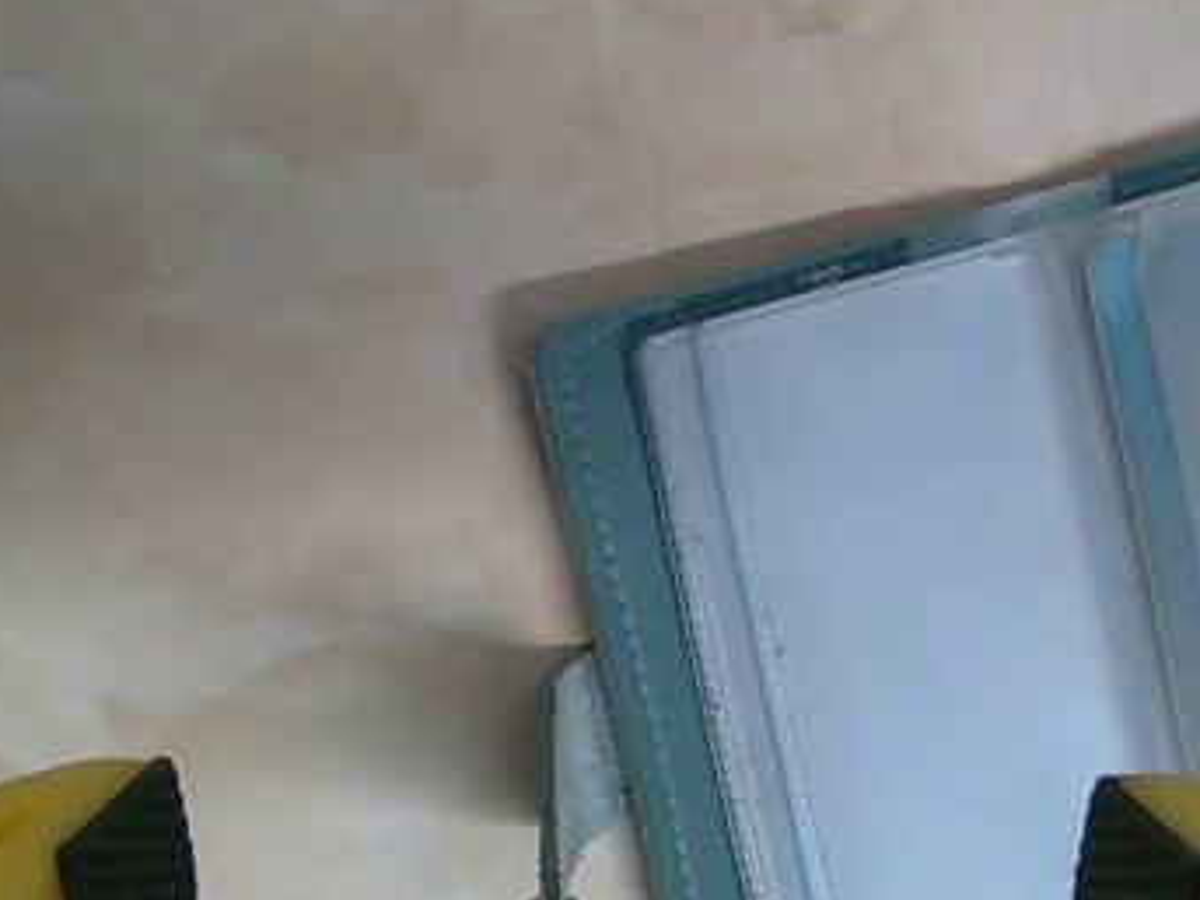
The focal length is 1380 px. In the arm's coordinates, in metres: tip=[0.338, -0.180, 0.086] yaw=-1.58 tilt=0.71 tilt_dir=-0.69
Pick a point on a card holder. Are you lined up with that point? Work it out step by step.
Card holder: pixel (606, 537)
Spot straight below the gripper: (333, 676)
Error right in the image ~ 0.031 m
Error up in the image ~ 0.015 m
Image right, in the arm's axes = (cos(yaw), sin(yaw)) = (cos(-1.58), sin(-1.58)) = (-0.009, -1.000)
Image up, in the arm's axes = (-sin(yaw), cos(yaw)) = (1.000, -0.009)
Move = error right * image right + error up * image up = 0.031 * (-0.009, -1.000) + 0.015 * (1.000, -0.009) = (0.015, -0.031) m
New position = tip + move = (0.338, -0.180) + (0.015, -0.031) = (0.353, -0.211) m
Length of the move = sqrt(0.015**2 + (-0.031)**2) = 0.034 m
Lined up (within 0.02 m)? 0.034 >= 0.02, so no
